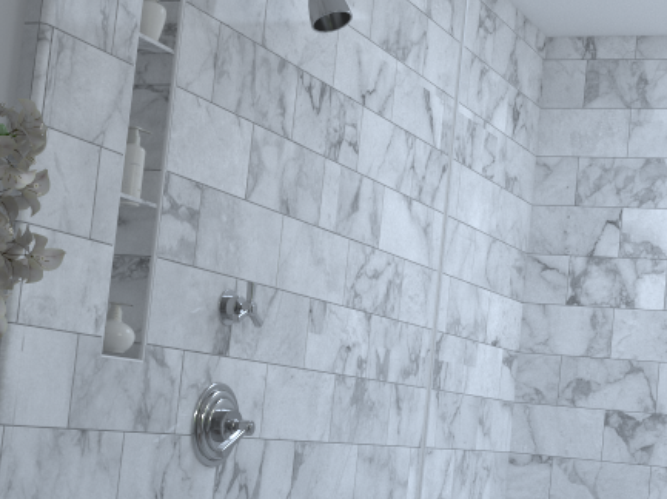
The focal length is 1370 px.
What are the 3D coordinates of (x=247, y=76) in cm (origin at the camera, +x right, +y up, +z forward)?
(-36, 74, 601)

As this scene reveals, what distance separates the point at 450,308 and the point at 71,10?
205 cm

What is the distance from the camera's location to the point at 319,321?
5597mm

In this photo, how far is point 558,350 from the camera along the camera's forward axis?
20.7 ft

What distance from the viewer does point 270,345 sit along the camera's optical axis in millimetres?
5438

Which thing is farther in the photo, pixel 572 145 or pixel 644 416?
pixel 572 145

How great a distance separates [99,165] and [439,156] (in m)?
1.58

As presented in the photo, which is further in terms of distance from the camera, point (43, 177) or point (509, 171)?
point (509, 171)

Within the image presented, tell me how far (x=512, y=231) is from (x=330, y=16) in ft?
4.53

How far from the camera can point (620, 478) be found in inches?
230

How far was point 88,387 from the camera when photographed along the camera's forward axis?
16.9ft

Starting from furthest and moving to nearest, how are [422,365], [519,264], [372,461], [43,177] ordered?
[519,264] > [422,365] > [372,461] > [43,177]

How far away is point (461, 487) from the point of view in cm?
580

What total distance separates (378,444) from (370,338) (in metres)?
0.46

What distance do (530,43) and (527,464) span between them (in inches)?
89.5

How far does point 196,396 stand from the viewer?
17.1 ft

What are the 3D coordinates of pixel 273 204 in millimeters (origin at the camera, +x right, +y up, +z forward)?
(-244, 187, 5762)

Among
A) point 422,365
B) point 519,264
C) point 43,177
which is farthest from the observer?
point 519,264

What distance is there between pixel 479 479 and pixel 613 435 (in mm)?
637

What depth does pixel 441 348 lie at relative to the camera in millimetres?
5954

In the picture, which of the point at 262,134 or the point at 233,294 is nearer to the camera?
the point at 233,294

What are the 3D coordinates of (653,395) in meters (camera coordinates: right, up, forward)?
(1.43, -0.65, 5.99)

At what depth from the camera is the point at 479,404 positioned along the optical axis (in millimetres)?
6047
